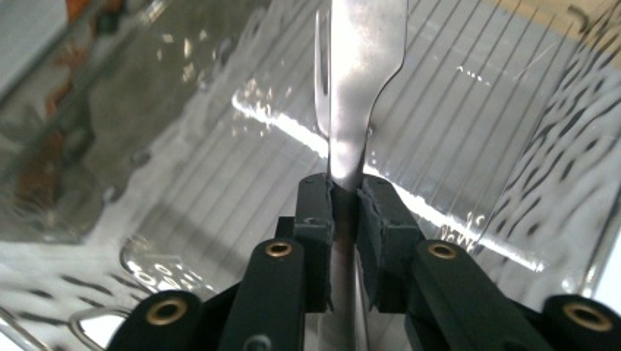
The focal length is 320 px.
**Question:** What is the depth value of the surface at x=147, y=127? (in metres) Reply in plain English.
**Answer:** From the lens, the surface at x=147, y=127 is about 0.177 metres away.

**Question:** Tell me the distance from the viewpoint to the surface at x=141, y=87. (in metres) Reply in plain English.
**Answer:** Seen from the camera, the surface at x=141, y=87 lies at a depth of 0.185 metres.

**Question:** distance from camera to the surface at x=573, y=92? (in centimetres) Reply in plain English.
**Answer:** In camera coordinates, the surface at x=573, y=92 has a depth of 14.8 centimetres.

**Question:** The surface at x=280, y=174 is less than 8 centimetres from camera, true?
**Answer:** Nope

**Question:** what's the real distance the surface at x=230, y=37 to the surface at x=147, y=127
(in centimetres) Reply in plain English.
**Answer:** Measured point to point, the surface at x=230, y=37 and the surface at x=147, y=127 are 7.1 centimetres apart.

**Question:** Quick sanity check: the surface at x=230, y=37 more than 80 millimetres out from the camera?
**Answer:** Yep

